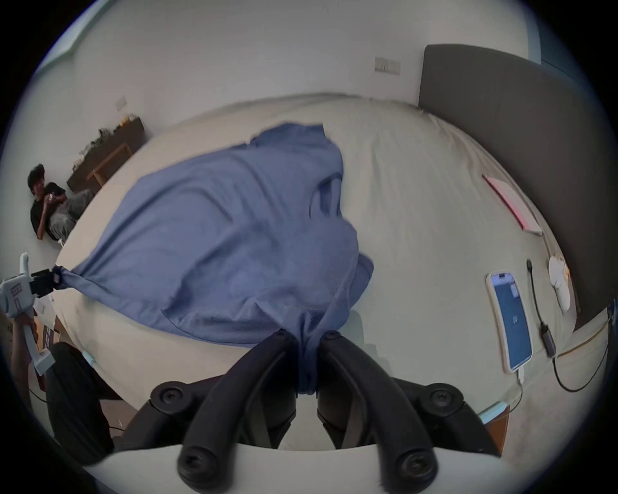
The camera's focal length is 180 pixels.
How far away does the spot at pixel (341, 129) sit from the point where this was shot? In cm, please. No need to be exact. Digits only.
47
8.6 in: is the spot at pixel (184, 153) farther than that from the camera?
Yes
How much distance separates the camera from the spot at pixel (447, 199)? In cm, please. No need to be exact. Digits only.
28
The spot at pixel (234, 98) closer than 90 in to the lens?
Yes
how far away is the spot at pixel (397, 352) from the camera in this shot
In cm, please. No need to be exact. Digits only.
15
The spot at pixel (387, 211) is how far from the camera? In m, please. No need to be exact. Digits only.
0.26
